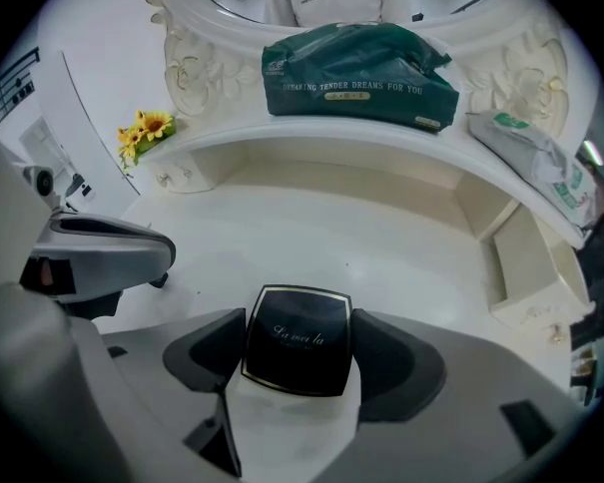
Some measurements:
Quick one: depth of point 384,220 in millimetres? 153 mm
Tell me if point 224,220 is beyond 400 mm from the camera. no
camera to the black compact distance pls
I need it in millimetres. 94 mm
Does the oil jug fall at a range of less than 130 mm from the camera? I can't find the oil jug in this picture.
